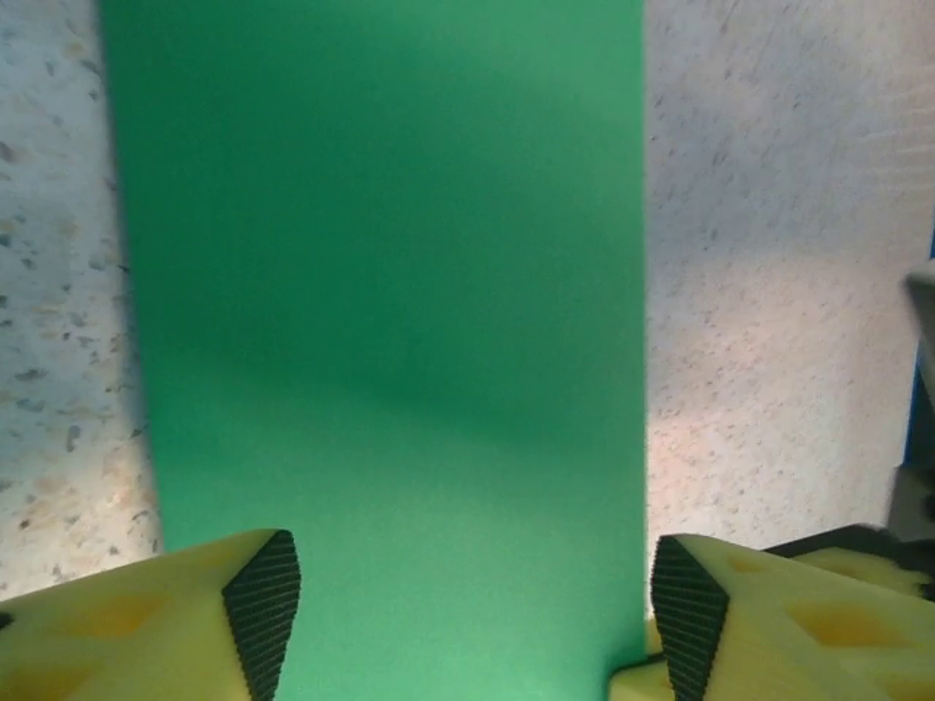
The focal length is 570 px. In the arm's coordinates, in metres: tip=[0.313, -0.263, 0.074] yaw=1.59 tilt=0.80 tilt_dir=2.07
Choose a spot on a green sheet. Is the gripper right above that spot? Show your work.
Green sheet: at (384, 193)
Where the gripper would land: (322, 472)
Gap right in the image ≈ 0.018 m
Gap up in the image ≈ 0.065 m
Image right, in the arm's axes = (cos(yaw), sin(yaw)) = (cos(1.59), sin(1.59)) = (-0.019, 1.000)
Image up, in the arm's axes = (-sin(yaw), cos(yaw)) = (-1.000, -0.019)
Move = gap right · image right + gap up · image up = 0.018 · (-0.019, 1.000) + 0.065 · (-1.000, -0.019) = (-0.065, 0.017) m
New position = tip + move = (0.313, -0.263) + (-0.065, 0.017) = (0.248, -0.246) m
Length of the move = √((-0.065)² + 0.017²) = 0.067 m
Lined up (within 0.02 m)? 0.067 ≥ 0.02, so no
